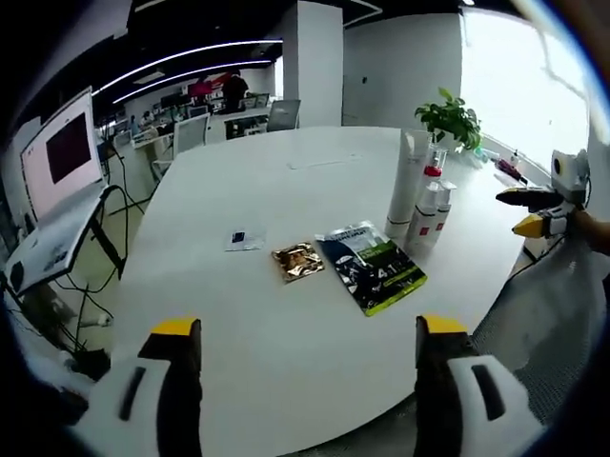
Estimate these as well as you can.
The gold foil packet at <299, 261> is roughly six centimetres across.
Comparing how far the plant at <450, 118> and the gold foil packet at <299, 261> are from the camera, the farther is the plant.
